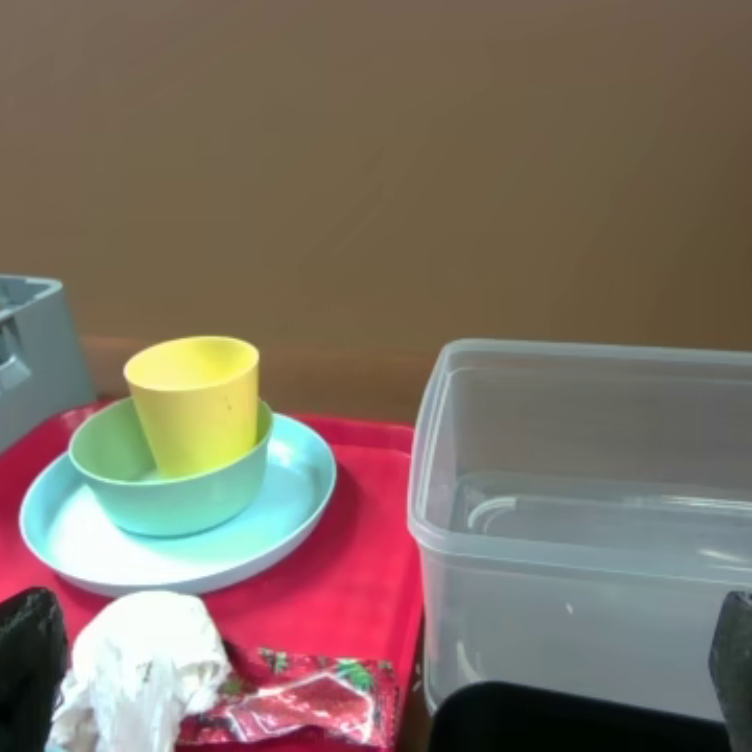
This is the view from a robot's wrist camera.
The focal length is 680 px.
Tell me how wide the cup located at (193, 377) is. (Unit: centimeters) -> Around 6.7 centimeters, I'd say.
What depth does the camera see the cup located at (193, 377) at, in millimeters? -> That's 396 millimeters.
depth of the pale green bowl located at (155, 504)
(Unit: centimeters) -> That's 36.1 centimeters.
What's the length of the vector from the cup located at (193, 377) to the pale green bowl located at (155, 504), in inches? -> approx 3.0 inches
